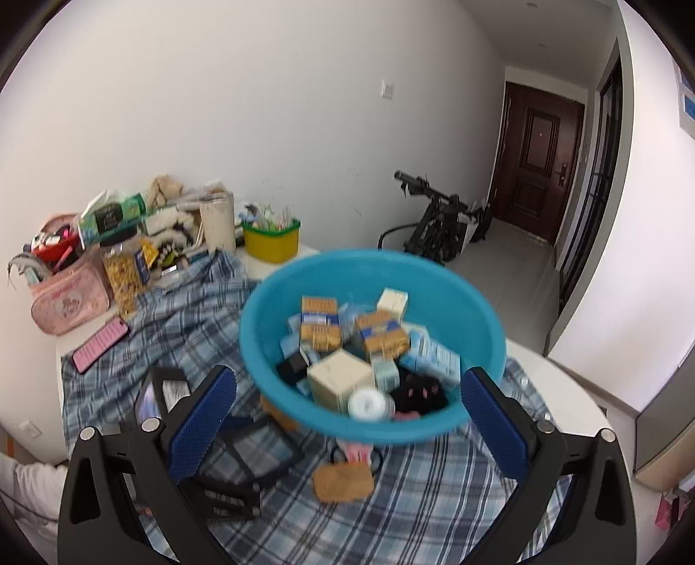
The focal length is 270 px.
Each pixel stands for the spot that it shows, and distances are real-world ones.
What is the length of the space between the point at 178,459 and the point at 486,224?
132.37 inches

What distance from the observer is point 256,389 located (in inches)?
12.97

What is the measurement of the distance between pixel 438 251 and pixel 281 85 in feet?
4.24

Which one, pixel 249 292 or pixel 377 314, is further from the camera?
pixel 249 292

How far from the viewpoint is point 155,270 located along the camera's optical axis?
525mm

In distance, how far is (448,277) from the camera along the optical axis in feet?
1.37

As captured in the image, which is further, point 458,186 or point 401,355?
point 458,186

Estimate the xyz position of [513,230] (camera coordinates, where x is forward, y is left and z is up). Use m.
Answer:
(3.302, -2.452, 0.884)

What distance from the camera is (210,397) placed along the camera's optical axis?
8.6cm

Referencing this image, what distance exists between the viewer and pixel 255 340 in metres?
0.29

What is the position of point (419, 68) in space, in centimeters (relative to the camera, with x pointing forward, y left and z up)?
(115.6, -44.4, 134.9)

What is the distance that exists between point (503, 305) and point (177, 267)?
6.878ft

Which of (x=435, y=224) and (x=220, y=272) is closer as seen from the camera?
(x=220, y=272)

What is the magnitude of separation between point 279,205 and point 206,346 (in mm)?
738

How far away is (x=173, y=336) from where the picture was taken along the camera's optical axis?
37.0 cm

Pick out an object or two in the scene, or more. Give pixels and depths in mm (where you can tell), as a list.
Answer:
- pink pouch (69, 295)
- basin (269, 313): 368 mm
- white sleeve (26, 486)
- pink phone (100, 343)
- folded bike (438, 217)
- yellow bin (271, 239): 572 mm

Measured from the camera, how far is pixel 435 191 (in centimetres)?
98.3

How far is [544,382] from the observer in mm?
356
